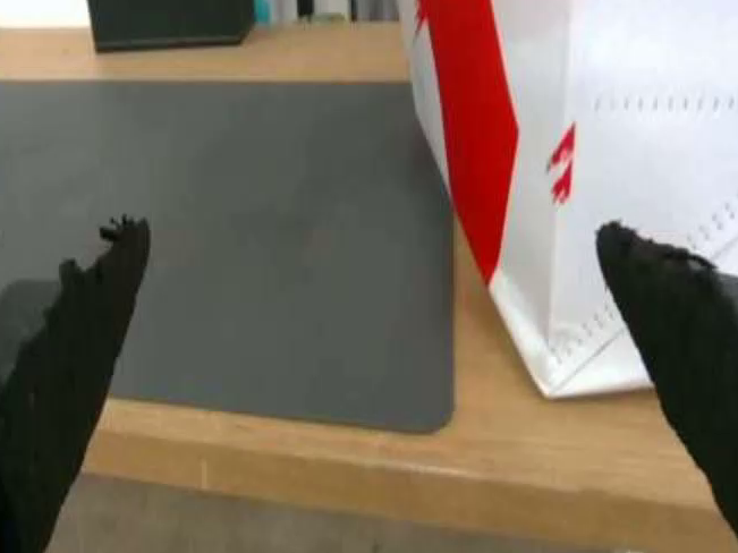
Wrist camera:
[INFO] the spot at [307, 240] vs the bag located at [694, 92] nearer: The bag located at [694, 92]
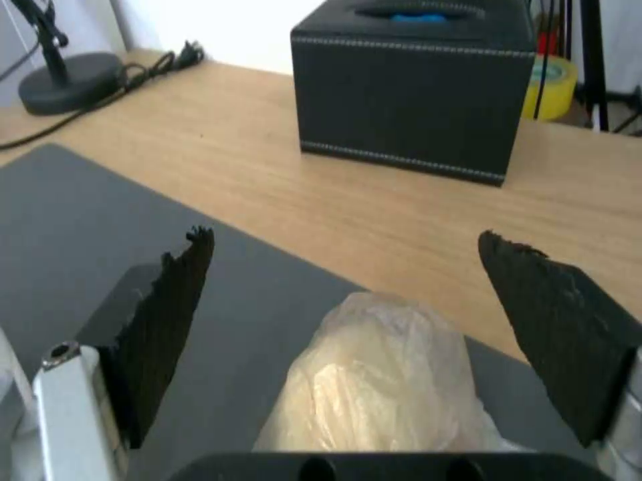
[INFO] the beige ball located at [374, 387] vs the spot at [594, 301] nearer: The spot at [594, 301]
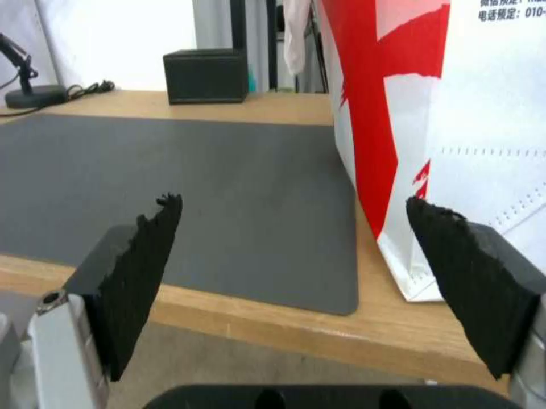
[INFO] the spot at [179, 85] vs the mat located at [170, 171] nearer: The mat located at [170, 171]
